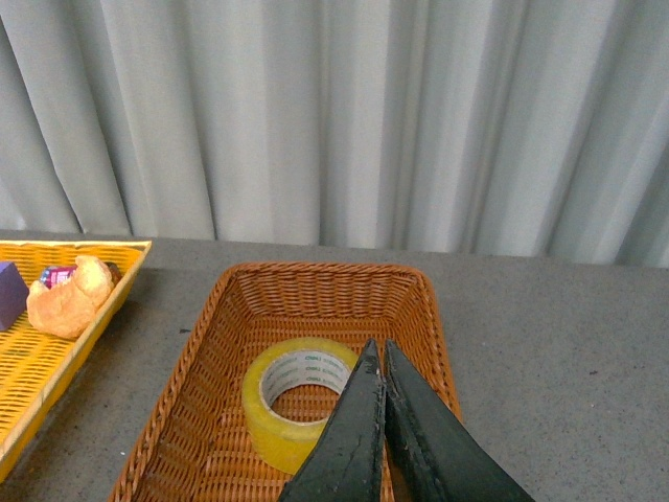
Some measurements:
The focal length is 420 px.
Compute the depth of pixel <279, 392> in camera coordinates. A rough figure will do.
40cm
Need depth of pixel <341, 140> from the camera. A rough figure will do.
60cm
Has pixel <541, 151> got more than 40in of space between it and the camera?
Nope
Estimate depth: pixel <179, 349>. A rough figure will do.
48cm
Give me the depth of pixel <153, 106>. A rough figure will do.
55cm
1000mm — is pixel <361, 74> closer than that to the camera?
Yep
